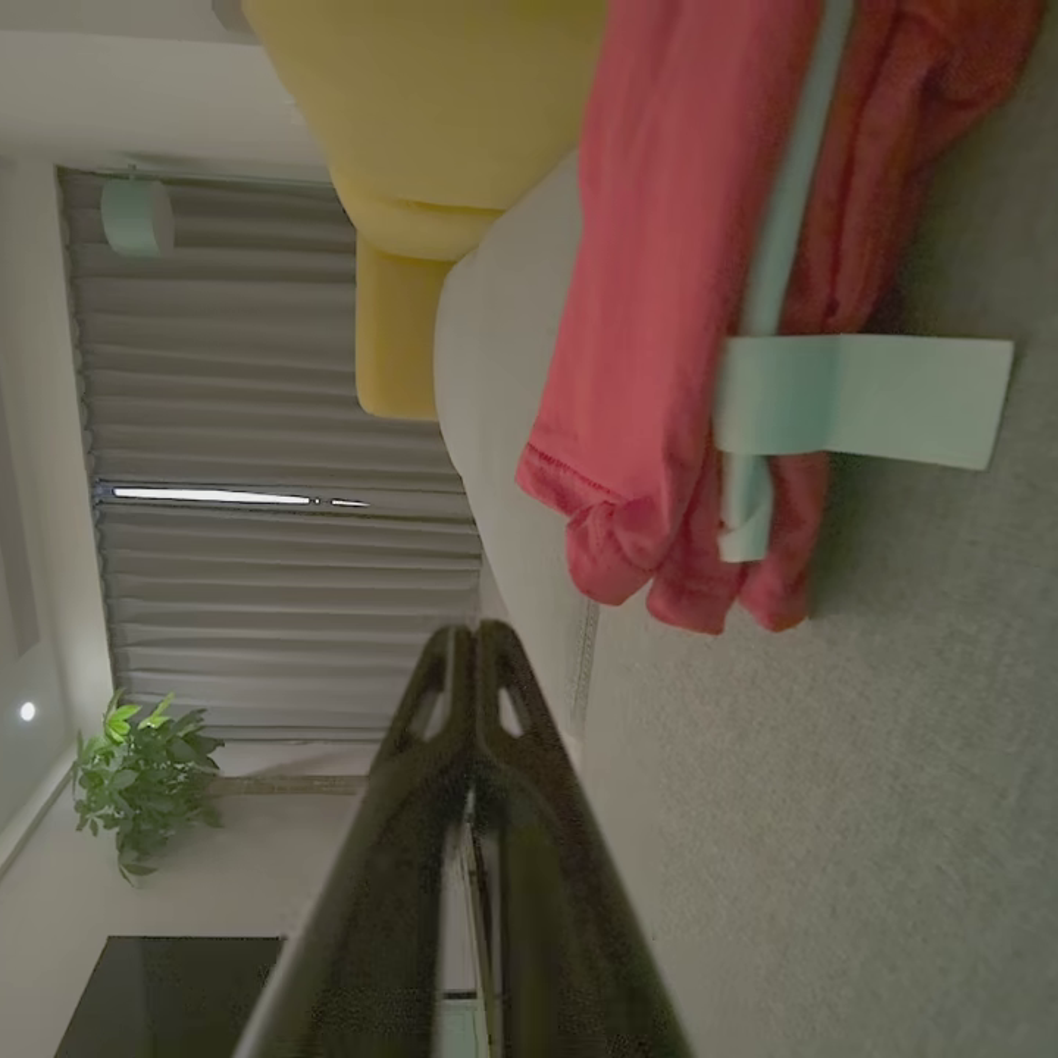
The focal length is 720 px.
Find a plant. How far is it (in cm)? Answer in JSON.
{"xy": [147, 769], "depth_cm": 329.8}
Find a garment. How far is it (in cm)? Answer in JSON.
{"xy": [703, 63], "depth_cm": 15.2}
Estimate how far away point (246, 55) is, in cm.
154.0
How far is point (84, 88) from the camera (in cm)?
189.9
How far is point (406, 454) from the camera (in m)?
3.72
